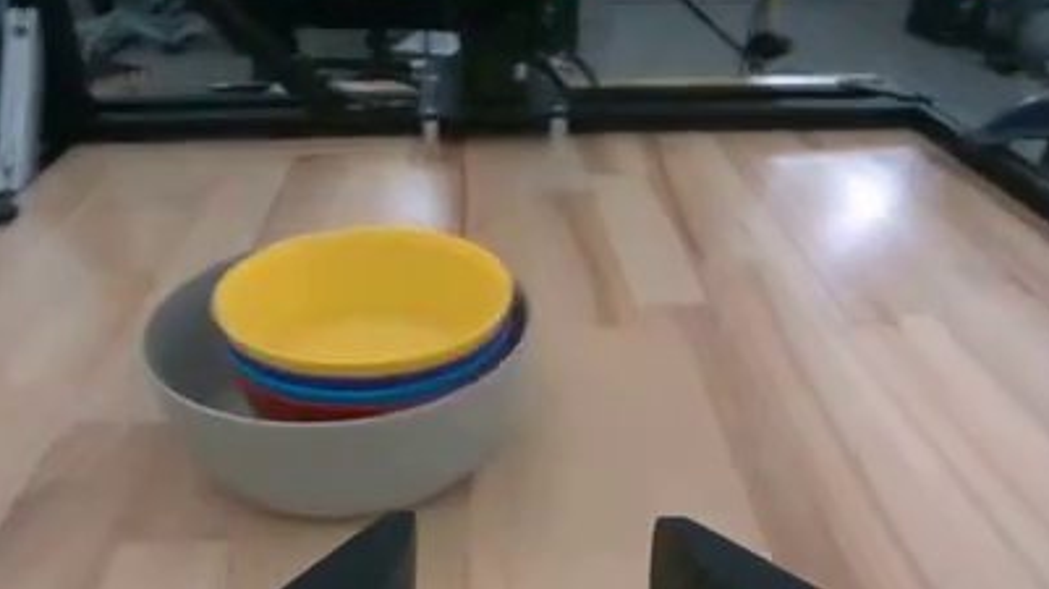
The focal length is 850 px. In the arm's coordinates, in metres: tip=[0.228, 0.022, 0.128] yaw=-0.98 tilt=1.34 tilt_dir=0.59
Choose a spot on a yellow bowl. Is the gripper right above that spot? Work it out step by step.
Yellow bowl: at (362, 299)
Going straight down, the gripper lands: below the picture
Error right in the picture ≈ -0.063 m
Error up in the picture ≈ 0.264 m
Picture right, in the arm's axes = (cos(yaw), sin(yaw)) = (cos(-0.98), sin(-0.98)) = (0.557, -0.830)
Picture up, in the arm's axes = (-sin(yaw), cos(yaw)) = (0.830, 0.557)
Move = error right · picture right + error up · picture up = -0.063 · (0.557, -0.830) + 0.264 · (0.830, 0.557) = (0.184, 0.199) m
Target = tip + move = (0.228, 0.022) + (0.184, 0.199) = (0.412, 0.221) m
Length of the move = √(0.184² + 0.199²) = 0.271 m
Lined up (within 0.02 m)? 0.271 ≥ 0.02, so no
